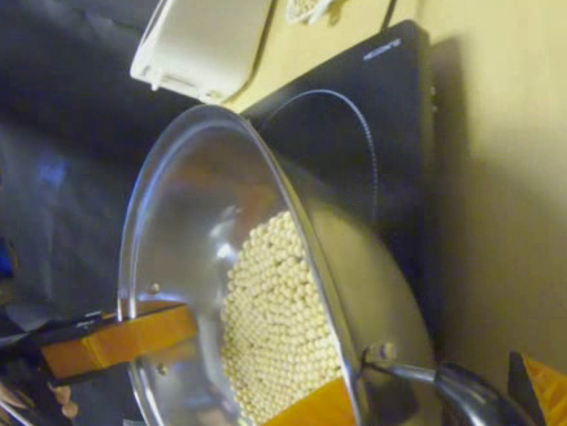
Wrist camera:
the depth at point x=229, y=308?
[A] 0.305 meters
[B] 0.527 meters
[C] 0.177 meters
A
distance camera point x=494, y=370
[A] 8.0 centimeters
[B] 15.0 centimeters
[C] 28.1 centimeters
B
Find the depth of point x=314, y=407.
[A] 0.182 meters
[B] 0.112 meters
B
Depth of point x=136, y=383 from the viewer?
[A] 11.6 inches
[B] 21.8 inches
A
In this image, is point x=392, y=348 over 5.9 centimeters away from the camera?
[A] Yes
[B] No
A
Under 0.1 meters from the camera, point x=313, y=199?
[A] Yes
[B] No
B
